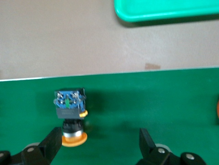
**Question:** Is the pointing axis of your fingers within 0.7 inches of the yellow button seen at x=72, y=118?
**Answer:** No

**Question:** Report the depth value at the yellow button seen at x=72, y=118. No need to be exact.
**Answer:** About 7 inches

